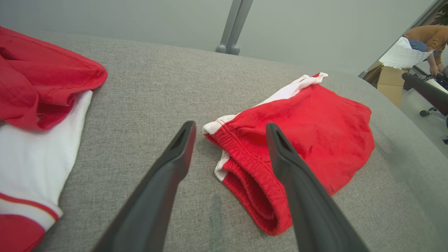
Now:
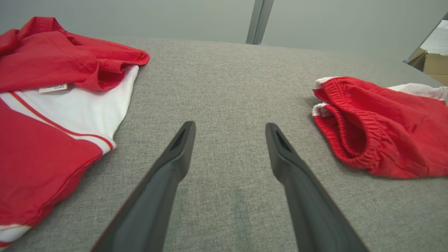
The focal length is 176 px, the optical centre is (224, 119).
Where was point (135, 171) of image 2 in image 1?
[88, 243]
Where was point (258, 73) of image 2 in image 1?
[232, 99]
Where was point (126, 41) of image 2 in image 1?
[78, 46]
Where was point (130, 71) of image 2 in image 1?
[81, 99]
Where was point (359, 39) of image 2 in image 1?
[328, 49]
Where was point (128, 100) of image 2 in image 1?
[78, 142]
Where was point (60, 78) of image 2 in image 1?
out of view
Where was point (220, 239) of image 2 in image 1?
out of view
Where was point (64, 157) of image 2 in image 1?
out of view
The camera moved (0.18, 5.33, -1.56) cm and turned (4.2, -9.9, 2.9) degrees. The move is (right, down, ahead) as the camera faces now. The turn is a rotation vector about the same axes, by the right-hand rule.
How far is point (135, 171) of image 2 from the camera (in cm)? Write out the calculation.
Match in image 1: (88, 243)
Lens distortion: too large to triangulate
Depth ~ 13.0 cm
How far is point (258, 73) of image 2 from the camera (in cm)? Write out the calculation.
Match in image 1: (232, 99)
Lens distortion: small
Corrected for the turn = (232, 99) rotated by (-4.2, 9.9, -2.9) degrees = (262, 111)
Shift in y = 111 - 73 = 38 px
Pixels from centre = 111 - 119 = -8 px
Depth = (focal length * move down - pixels from centre * move ahead) / shift = (176 * 5.33 - (-8) * (-1.56)) / 38 = (938.08 - 12.48) / 38 = 925.6 / 38 = 24.4 cm
